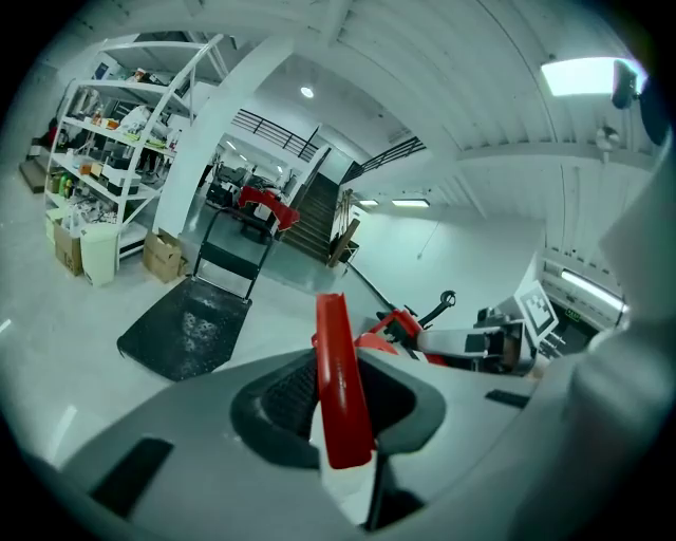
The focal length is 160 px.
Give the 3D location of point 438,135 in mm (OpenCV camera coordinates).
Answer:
(1237, -1614, 1364)

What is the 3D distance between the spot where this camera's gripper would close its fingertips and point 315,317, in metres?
1.940

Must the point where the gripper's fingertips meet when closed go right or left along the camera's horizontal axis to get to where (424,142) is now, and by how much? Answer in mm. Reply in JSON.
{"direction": "right", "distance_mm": 1081}

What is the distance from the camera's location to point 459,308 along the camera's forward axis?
2.017 m

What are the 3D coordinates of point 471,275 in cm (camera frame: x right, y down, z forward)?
(210.5, 7.0, 202.7)

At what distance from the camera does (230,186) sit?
2.761 metres

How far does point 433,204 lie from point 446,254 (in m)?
1.449

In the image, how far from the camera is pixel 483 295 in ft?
5.824

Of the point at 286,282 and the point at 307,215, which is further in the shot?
the point at 307,215

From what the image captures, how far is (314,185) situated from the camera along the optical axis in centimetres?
554.6

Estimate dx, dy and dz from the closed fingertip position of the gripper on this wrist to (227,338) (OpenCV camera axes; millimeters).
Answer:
(-699, 385, 760)

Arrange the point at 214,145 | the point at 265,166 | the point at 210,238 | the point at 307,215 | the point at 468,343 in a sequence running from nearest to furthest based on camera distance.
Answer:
1. the point at 468,343
2. the point at 214,145
3. the point at 210,238
4. the point at 307,215
5. the point at 265,166

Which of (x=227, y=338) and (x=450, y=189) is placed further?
(x=450, y=189)

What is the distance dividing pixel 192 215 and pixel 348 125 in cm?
670.4

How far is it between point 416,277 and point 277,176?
7874mm

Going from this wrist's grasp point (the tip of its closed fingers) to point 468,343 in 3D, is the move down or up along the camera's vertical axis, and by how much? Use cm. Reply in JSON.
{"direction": "down", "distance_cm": 2.3}

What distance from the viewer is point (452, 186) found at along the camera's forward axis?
225.9cm

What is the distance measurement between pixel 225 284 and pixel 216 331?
2.656ft

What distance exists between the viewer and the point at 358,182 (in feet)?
15.337

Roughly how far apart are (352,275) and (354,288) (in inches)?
43.72

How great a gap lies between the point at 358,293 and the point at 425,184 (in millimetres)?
2597

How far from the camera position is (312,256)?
3.677 metres

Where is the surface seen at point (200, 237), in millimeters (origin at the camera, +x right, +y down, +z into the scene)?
(-1608, -400, 1552)

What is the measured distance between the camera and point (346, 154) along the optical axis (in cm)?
752.2

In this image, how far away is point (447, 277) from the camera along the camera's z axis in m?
2.399

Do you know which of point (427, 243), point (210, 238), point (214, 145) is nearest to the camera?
point (214, 145)
